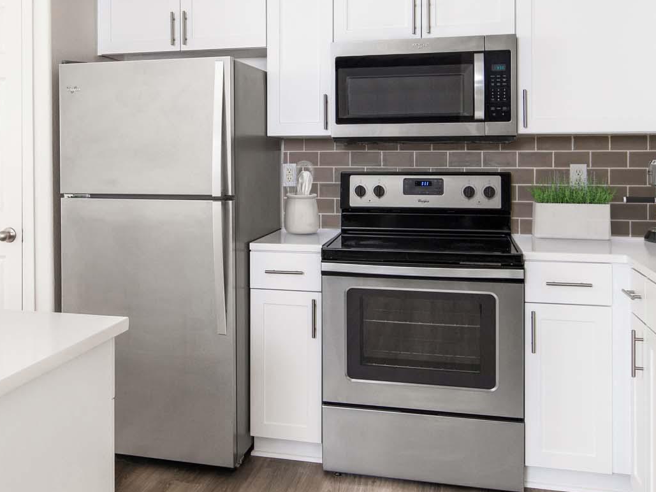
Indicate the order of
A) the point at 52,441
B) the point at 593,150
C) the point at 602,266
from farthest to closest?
the point at 593,150 > the point at 602,266 > the point at 52,441

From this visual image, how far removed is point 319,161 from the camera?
11.9 ft

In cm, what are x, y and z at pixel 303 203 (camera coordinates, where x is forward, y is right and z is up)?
(343, -12, 20)

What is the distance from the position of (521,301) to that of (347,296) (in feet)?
2.10

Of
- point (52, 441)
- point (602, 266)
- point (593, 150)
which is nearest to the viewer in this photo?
point (52, 441)

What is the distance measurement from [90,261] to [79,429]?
1599mm

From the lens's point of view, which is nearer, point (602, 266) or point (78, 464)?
point (78, 464)

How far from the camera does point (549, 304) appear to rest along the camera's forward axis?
2.95m

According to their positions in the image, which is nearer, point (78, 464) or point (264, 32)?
point (78, 464)

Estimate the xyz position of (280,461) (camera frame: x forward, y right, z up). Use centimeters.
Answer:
(325, -21, -89)

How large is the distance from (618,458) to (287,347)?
1279 mm

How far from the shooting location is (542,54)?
3.14 m

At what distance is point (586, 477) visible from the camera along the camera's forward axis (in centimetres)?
305

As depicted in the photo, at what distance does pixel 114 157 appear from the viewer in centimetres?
304

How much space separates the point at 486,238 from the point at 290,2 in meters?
1.32

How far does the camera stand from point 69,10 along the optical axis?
3.20 m

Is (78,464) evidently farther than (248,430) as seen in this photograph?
No

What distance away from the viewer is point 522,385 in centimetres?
294

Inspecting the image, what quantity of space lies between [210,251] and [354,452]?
0.96 metres

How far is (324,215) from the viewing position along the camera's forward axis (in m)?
3.64

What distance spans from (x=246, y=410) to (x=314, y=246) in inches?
29.1

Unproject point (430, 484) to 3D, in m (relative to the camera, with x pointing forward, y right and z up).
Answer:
(3.07, 0.38, -0.91)

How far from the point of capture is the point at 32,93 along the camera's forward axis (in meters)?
3.11
